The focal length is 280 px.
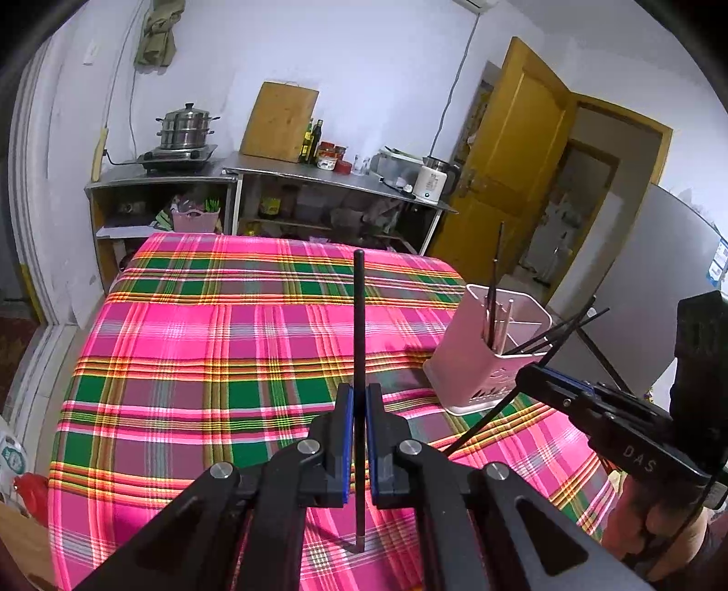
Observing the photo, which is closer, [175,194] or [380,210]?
[175,194]

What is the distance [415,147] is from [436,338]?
5.161ft

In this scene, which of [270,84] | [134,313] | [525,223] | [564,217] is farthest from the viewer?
[564,217]

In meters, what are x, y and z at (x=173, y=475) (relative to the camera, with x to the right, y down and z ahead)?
(-0.172, 0.157, 0.170)

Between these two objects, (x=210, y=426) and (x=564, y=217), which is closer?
(x=210, y=426)

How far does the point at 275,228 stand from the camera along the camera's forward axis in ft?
5.129

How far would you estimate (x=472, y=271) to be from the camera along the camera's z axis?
194.5cm

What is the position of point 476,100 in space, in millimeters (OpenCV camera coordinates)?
(772, -1369, 1485)

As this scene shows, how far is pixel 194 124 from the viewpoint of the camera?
2.983 ft

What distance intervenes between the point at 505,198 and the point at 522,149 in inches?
14.57

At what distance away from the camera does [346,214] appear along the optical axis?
161.5 cm

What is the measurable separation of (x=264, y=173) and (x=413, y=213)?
1.007 meters

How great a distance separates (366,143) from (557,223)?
317.2 cm

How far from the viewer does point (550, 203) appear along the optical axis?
2.983 metres

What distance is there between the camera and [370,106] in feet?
4.545

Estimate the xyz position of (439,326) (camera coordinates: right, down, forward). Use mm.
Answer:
(136, 54, 492)

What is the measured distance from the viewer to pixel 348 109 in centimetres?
136.4

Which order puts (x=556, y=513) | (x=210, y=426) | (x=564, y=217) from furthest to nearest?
(x=564, y=217), (x=210, y=426), (x=556, y=513)

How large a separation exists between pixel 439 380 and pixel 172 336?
0.359m

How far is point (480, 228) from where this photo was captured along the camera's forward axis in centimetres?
171.2

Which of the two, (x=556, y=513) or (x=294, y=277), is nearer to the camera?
(x=556, y=513)

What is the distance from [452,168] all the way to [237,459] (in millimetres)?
1486

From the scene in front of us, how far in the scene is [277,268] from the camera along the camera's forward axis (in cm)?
50.0
